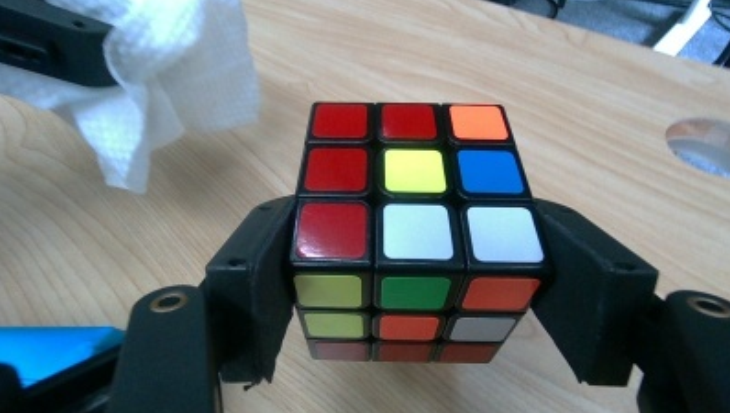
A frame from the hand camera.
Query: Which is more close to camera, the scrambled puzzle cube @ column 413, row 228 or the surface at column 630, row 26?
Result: Should be the scrambled puzzle cube @ column 413, row 228.
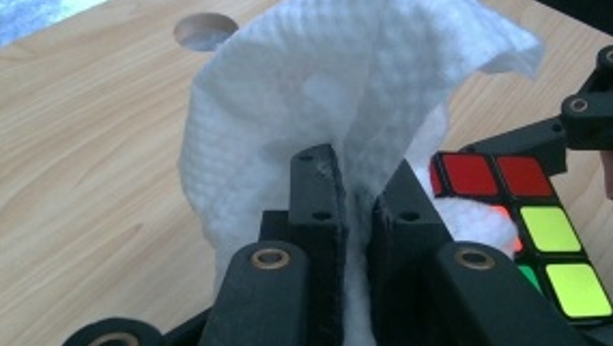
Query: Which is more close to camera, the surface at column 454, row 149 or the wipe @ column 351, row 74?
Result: Should be the wipe @ column 351, row 74.
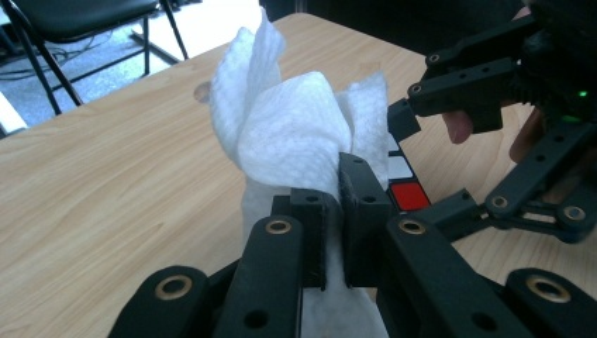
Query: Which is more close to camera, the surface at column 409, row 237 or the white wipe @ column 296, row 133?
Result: Should be the surface at column 409, row 237.
